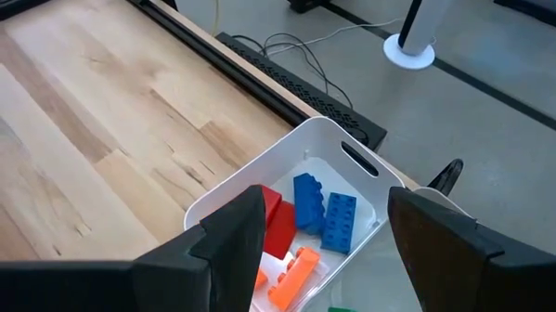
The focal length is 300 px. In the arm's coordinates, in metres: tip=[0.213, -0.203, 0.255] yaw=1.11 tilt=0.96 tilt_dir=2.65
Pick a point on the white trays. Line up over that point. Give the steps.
White trays: at (316, 154)
Where the gripper would land: (301, 298)
Error right in the picture ≈ 0.018 m
Error up in the picture ≈ 0.174 m
Picture right, in the arm's axes = (cos(yaw), sin(yaw)) = (cos(1.11), sin(1.11)) = (0.445, 0.896)
Picture up, in the arm's axes = (-sin(yaw), cos(yaw)) = (-0.896, 0.445)
Move = error right × picture right + error up × picture up = 0.018 × (0.445, 0.896) + 0.174 × (-0.896, 0.445) = (-0.148, 0.094) m
Goal = tip + move = (0.213, -0.203) + (-0.148, 0.094) = (0.065, -0.109) m
Length of the move = √((-0.148)² + 0.094²) = 0.175 m
Lined up before moving (within 0.02 m)? 0.175 ≥ 0.02, so no
